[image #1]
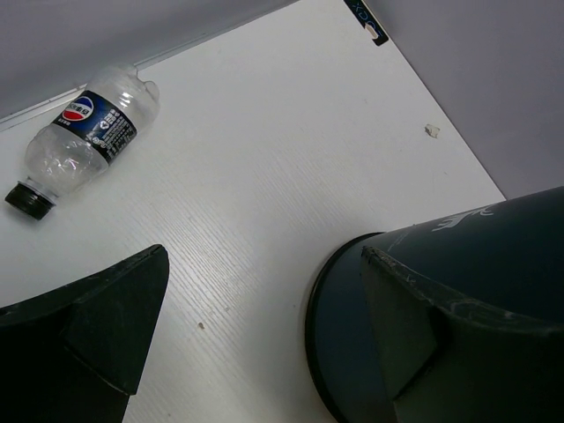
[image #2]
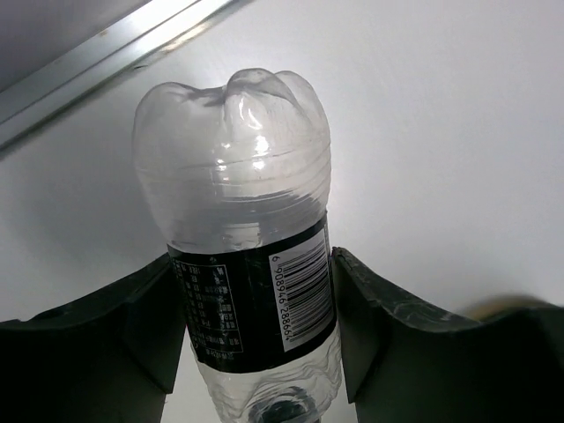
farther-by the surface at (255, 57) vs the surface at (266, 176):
8.8 centimetres
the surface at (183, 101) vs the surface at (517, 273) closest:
the surface at (183, 101)
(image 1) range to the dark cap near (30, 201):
26.9 centimetres
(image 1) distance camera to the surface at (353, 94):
48.1 centimetres
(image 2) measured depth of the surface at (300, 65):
20.3 centimetres
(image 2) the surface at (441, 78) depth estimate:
22.9 centimetres
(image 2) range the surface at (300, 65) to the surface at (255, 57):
2.7 centimetres
